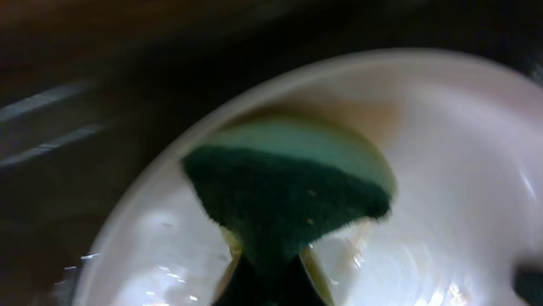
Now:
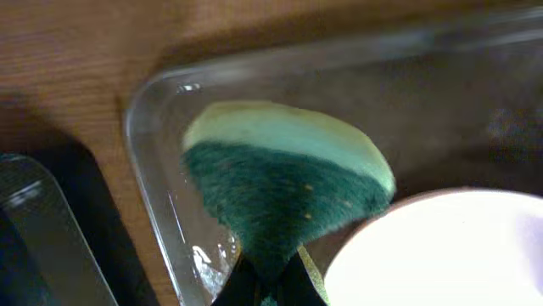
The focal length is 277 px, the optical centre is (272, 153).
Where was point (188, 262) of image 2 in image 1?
out of view
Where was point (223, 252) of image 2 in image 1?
out of view
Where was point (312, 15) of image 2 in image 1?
out of view
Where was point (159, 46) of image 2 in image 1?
out of view
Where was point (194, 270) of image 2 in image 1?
out of view
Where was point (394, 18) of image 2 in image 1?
[163, 11]
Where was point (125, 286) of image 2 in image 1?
out of view
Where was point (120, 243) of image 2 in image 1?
out of view
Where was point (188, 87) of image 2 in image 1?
out of view
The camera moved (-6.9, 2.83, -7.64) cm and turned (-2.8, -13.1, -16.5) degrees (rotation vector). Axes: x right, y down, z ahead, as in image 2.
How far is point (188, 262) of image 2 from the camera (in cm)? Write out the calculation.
Match in image 1: out of view, so can't triangulate
Estimated depth ≈ 23.6 cm
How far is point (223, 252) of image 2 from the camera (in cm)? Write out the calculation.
Match in image 1: out of view, so can't triangulate
Estimated depth ≈ 22.8 cm
